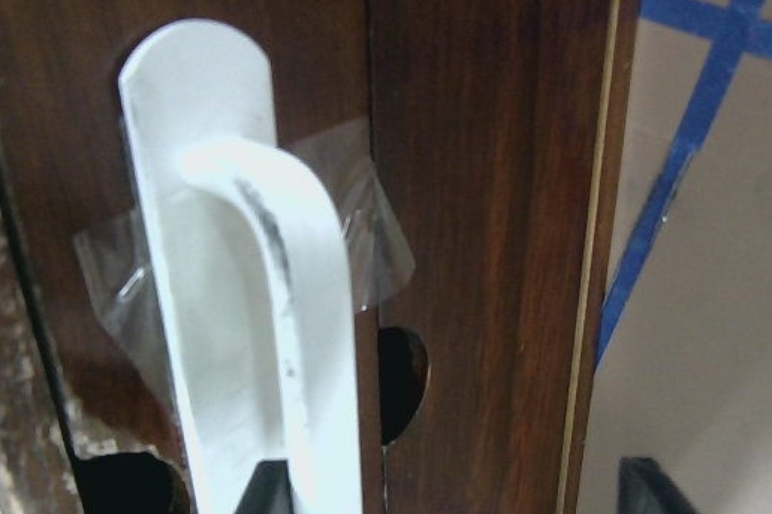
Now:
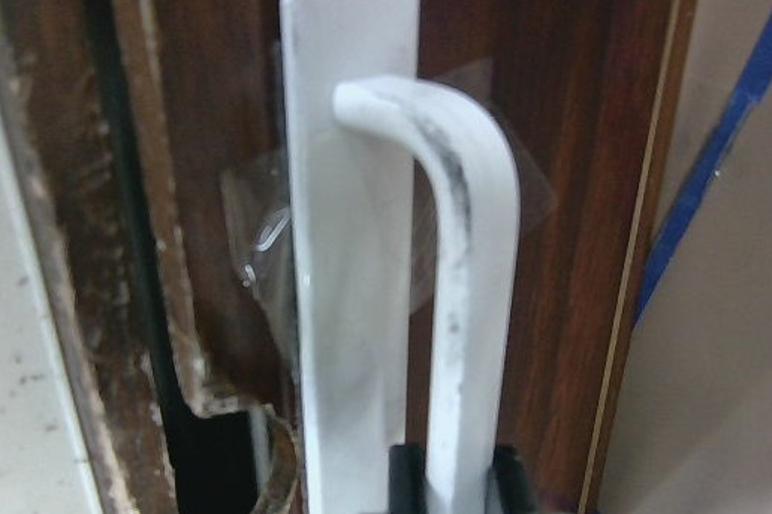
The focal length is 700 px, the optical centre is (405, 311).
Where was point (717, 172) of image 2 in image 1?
[664, 218]
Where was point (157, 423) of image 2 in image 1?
[72, 492]
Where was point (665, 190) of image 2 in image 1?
[616, 235]
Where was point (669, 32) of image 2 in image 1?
[606, 83]
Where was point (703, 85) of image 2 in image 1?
[645, 133]
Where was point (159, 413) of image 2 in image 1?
[73, 482]
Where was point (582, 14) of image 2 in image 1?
[508, 73]
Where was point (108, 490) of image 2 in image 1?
out of view
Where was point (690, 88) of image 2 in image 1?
[633, 136]
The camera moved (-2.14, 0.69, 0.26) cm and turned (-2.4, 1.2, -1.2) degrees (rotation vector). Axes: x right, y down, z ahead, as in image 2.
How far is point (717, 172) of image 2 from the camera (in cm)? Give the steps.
Match in image 1: (664, 218)
Lens distortion: small
Without the rotation = (664, 218) rotated by (2.4, -1.2, 1.2) degrees = (651, 194)
Disparity in x = 651 - 717 = -66 px
Pixels from centre = 651 - 405 = 246 px
Depth = (focal length * move right - pixels from centre * move ahead) / disparity = (700 * (-2.14) - 246 * 0.26) / (-66) = (-1498 - 63.96) / (-66) = -1561.96 / (-66) = 23.7 cm
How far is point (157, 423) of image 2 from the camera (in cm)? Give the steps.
Match in image 1: (72, 492)
Lens distortion: small
Without the rotation = (72, 492) rotated by (2.4, -1.2, 1.2) degrees = (54, 456)
Disparity in x = 54 - 157 = -103 px
Pixels from centre = 54 - 405 = -351 px
Depth = (focal length * move right - pixels from centre * move ahead) / disparity = (700 * (-2.14) - (-351) * 0.26) / (-103) = (-1498 - (-91.26)) / (-103) = -1406.74 / (-103) = 13.7 cm
